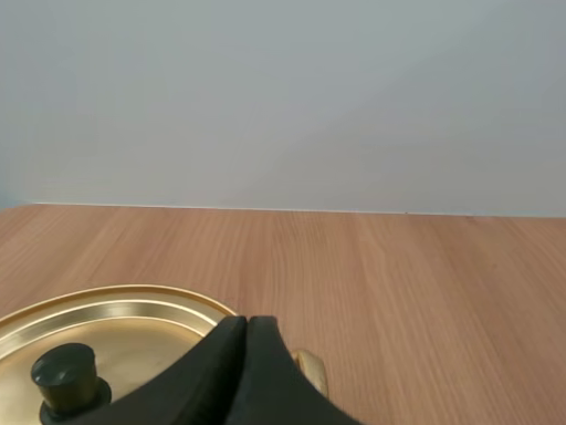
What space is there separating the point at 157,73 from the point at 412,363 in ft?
1.178

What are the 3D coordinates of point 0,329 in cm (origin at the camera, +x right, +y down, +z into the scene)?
(-15.3, 6.3, 23.3)

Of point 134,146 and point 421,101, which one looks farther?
point 134,146

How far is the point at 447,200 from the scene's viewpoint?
0.493 m

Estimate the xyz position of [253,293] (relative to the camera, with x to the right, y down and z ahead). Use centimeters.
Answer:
(-2.5, 7.0, 37.1)

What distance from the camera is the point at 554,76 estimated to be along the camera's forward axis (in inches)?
16.62

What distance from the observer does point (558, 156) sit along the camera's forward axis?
461 mm

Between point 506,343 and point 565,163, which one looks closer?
point 506,343

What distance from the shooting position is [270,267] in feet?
1.333

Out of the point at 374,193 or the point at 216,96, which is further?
the point at 374,193

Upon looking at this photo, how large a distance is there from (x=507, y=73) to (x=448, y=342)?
277 mm

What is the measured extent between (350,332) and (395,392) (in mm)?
61

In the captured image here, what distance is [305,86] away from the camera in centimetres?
43.9

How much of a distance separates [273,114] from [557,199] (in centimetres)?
34.0

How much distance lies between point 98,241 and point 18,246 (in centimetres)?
7.9

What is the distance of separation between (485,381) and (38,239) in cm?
43.4

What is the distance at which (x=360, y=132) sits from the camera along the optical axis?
46.0 centimetres

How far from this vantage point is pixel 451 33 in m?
0.408

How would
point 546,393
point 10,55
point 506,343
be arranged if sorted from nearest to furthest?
point 546,393, point 506,343, point 10,55

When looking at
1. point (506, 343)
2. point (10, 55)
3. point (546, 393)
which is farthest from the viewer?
point (10, 55)

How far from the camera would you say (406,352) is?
1.014 ft

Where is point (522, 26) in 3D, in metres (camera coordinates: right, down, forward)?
(0.227, -0.177, 0.401)

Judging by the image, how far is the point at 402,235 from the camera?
0.460 m
